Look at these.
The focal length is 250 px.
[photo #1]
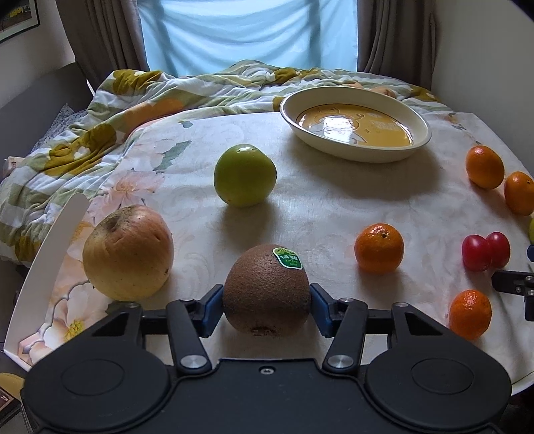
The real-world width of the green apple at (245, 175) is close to 52 millimeters.
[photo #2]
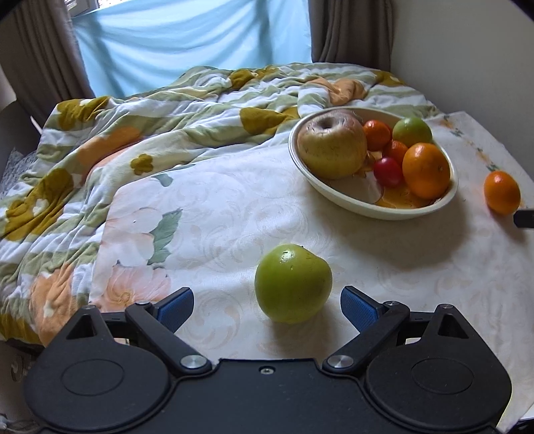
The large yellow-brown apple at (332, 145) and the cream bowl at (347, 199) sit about 50 millimeters from each other.
